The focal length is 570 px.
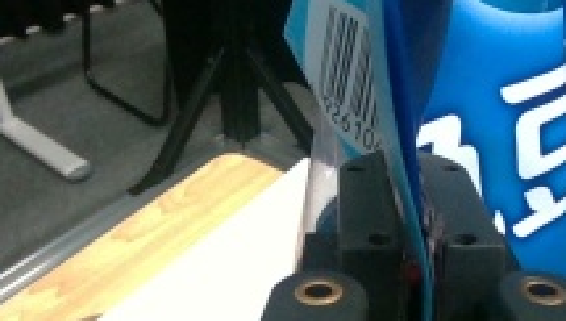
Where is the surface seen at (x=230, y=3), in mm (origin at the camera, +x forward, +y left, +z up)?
(1400, 121, 374)

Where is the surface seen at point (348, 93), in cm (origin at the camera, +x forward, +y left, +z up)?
(12.0, -1.4, 1.4)

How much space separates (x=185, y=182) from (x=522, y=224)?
46.8 centimetres

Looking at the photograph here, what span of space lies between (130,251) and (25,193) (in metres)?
1.119

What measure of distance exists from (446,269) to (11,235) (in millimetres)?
1467

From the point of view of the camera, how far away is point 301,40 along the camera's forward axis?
137mm

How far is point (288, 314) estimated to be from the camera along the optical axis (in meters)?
0.067

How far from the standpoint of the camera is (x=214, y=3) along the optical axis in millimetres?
1429

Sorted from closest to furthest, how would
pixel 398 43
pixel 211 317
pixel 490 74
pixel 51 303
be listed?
pixel 398 43 → pixel 490 74 → pixel 211 317 → pixel 51 303

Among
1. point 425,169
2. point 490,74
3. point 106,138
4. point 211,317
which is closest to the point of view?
point 425,169

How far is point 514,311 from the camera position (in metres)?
0.066

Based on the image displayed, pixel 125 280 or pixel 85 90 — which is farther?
pixel 85 90

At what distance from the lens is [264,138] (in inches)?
68.51

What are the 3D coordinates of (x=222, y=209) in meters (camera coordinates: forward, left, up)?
(0.552, 0.056, -0.047)

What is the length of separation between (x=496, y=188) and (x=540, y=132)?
0.018m

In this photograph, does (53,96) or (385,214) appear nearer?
(385,214)

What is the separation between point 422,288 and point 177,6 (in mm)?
1421

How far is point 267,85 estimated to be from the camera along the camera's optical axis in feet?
5.204

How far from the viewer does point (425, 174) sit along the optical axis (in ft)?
0.336

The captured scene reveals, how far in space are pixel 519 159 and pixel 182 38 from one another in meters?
1.404

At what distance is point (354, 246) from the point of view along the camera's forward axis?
80mm

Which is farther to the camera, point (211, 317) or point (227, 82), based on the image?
point (227, 82)

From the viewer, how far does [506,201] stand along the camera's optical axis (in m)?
0.143
